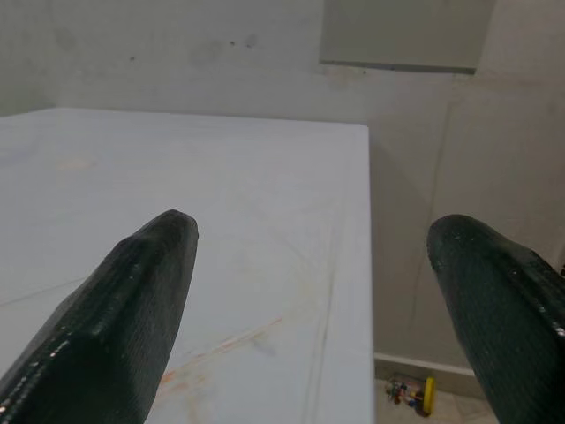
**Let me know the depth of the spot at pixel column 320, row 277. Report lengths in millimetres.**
about 267 millimetres

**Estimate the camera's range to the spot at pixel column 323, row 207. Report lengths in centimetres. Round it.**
about 39 centimetres

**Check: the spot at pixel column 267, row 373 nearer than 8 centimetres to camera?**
no

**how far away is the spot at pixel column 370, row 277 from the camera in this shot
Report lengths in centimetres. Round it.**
about 27 centimetres

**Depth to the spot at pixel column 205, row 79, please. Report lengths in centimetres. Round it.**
about 85 centimetres

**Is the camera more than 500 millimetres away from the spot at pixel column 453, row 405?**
yes

